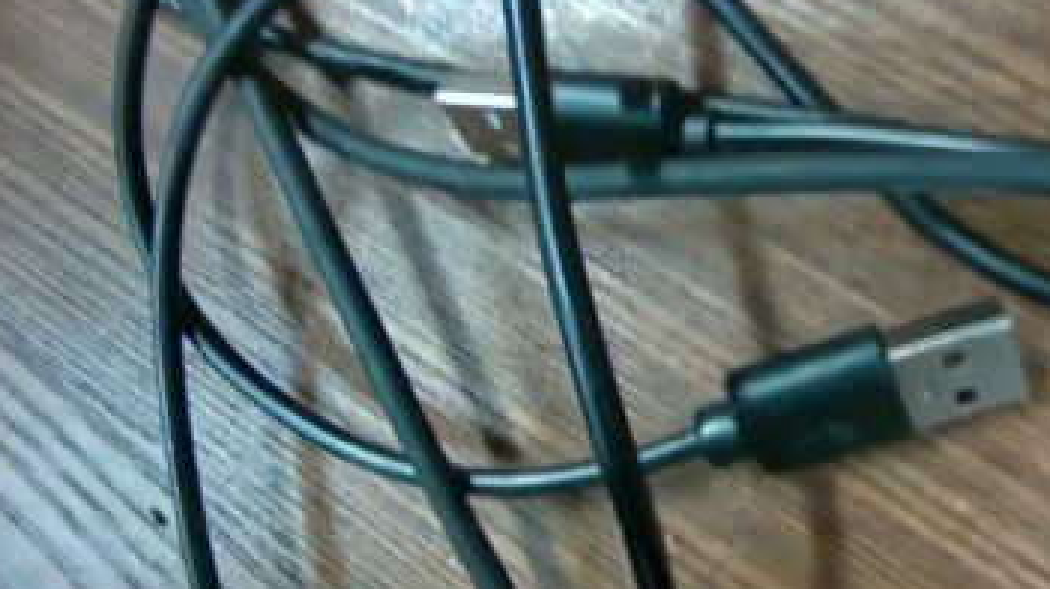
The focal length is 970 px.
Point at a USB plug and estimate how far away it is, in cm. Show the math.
Pixel: (848, 396)
Endpoints: (702, 438), (1014, 343)
Span in the image = √((1014 − 702)² + (438 − 343)²) = 326 px
Physical span ≈ 3.4 cm
Distance = focal length × physical span / span in the image = 970 × 3.4 / 326 = 10.1 cm
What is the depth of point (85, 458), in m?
0.147
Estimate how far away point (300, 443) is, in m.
0.134
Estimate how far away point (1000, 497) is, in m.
0.106
